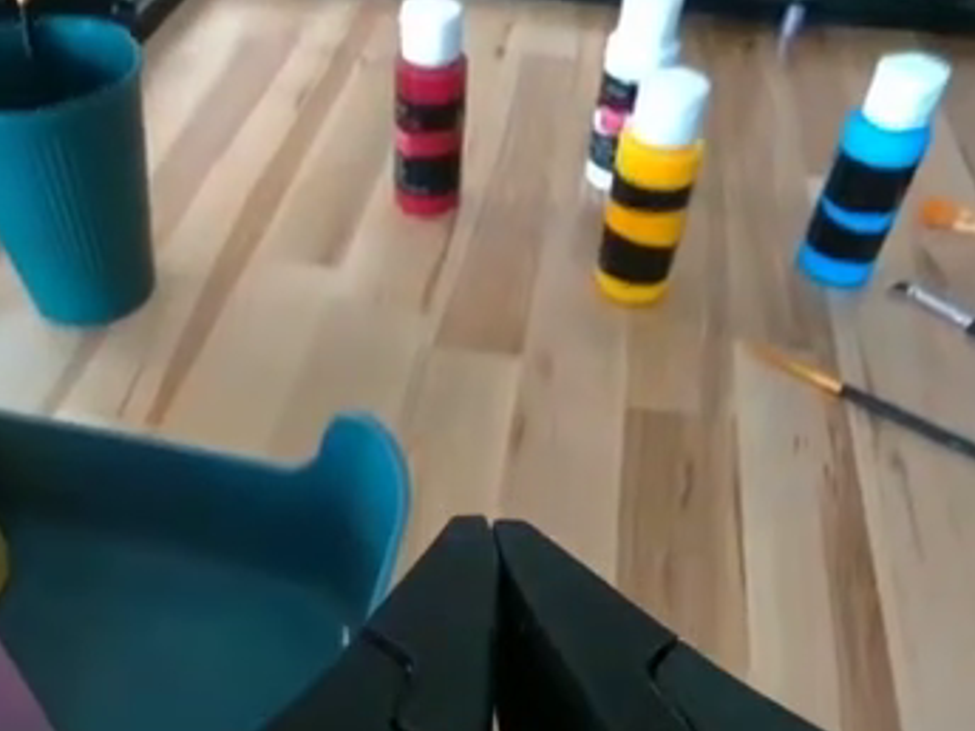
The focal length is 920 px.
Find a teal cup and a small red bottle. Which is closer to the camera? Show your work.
Teal cup: pixel (46, 131), depth ≈ 32.3 cm
Small red bottle: pixel (432, 18), depth ≈ 39.7 cm
Compare the depths: 32.3 < 39.7
Closer to the camera: teal cup
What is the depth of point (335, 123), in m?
0.524
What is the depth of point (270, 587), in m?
0.303
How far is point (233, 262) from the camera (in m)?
0.433
